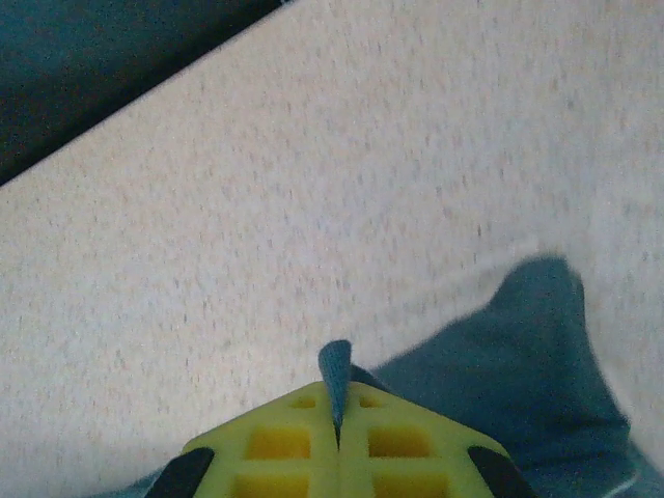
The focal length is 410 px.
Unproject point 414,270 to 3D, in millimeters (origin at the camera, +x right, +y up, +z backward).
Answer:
(53, -11, -265)

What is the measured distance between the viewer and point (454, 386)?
0.236 metres

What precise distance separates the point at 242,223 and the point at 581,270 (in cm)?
23.8

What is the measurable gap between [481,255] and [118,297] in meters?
0.300

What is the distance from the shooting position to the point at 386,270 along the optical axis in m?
0.272

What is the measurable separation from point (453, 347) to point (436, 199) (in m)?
0.097

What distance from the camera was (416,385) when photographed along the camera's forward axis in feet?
0.802

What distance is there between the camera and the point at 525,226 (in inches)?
9.75

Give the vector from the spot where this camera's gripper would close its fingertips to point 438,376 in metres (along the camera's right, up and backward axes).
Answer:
(0.061, -0.039, -0.148)

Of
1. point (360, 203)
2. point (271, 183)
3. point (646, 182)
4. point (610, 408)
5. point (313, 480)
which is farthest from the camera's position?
point (271, 183)

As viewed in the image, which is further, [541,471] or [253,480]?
[541,471]

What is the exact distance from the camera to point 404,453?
0.238ft

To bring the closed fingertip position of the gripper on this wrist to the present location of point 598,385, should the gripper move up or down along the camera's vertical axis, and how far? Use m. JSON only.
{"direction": "down", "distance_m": 0.035}

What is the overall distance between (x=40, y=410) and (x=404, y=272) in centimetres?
33.7

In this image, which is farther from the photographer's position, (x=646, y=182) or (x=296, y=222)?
(x=296, y=222)

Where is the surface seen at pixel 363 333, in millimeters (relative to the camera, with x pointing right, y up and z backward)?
(20, -53, -266)

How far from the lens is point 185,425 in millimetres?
295

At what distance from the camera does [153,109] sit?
406mm

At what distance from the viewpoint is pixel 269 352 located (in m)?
0.287

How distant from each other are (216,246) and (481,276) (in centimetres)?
20.4

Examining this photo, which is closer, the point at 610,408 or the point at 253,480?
the point at 253,480

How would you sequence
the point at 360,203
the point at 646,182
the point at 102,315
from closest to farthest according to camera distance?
the point at 646,182 → the point at 360,203 → the point at 102,315

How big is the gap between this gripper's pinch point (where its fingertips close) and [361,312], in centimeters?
17.8

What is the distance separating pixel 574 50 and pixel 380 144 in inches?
5.54

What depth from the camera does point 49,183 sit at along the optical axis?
17.15 inches

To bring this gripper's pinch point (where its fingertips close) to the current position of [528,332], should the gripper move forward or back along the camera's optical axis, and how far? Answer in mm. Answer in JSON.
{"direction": "forward", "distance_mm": 134}

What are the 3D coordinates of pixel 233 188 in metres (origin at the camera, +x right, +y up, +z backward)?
(-0.083, 0.054, -0.339)
